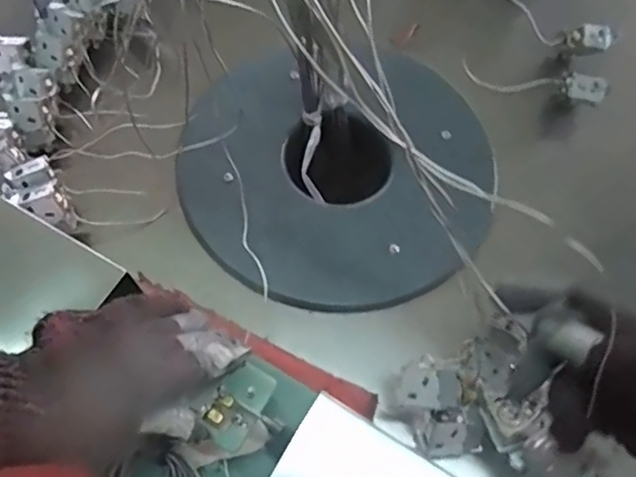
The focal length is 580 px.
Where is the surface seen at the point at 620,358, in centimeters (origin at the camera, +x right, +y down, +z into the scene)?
(19.7, 7.8, 38.0)

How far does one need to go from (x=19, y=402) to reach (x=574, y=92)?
0.57 meters

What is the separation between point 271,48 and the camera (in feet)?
2.06

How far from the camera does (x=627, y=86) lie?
0.74m

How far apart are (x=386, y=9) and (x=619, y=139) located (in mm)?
347

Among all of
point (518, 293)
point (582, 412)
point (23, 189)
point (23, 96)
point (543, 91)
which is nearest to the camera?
point (582, 412)

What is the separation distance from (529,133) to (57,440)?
561 millimetres

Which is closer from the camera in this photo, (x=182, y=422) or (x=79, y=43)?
(x=182, y=422)

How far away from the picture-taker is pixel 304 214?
0.56m

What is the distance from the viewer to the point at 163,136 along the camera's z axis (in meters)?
0.56

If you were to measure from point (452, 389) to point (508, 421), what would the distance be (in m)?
0.05

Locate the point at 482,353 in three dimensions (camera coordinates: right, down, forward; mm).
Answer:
(136, 95, 481)

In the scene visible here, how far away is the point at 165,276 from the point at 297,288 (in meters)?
0.13

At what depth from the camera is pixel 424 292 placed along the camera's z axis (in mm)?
544

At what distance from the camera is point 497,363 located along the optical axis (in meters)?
0.48

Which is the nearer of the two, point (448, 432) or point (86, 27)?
point (448, 432)

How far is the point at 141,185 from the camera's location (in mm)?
555

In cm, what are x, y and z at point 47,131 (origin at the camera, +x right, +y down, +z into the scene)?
(-26.3, -10.4, 56.5)

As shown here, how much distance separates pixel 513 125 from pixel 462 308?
249mm

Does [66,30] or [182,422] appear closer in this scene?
[182,422]

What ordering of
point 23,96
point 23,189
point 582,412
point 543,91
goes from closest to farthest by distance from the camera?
point 582,412, point 23,189, point 23,96, point 543,91

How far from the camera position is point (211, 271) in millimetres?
568

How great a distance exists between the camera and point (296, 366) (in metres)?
0.49
